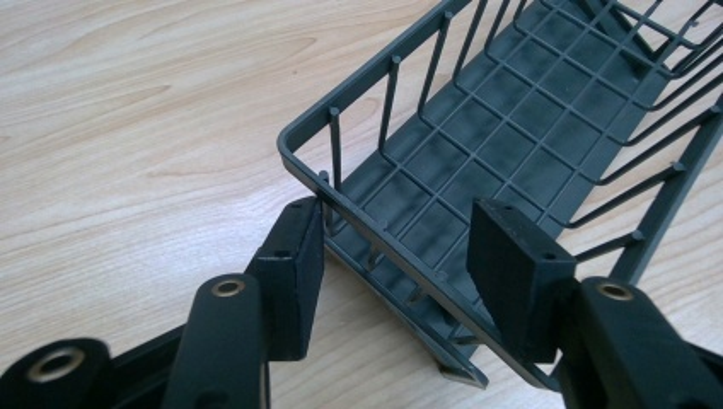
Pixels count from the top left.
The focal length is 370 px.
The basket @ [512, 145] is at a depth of 20 cm.
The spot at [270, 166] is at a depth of 21 cm.
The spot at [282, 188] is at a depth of 21 cm.
